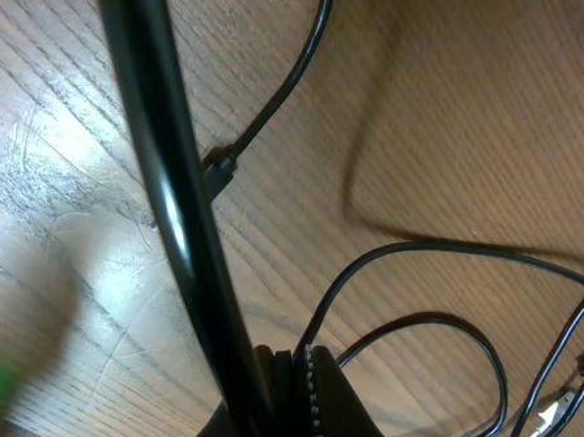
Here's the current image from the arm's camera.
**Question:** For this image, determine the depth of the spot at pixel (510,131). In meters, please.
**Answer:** 0.193 meters

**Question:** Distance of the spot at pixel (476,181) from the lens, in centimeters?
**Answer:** 20.3 centimeters

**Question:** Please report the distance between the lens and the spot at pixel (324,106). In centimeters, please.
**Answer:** 17.8 centimeters

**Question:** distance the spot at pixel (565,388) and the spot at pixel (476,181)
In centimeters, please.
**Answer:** 17.8 centimeters

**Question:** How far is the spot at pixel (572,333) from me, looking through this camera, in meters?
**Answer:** 0.257 meters

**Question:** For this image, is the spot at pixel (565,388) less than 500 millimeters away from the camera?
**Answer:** Yes

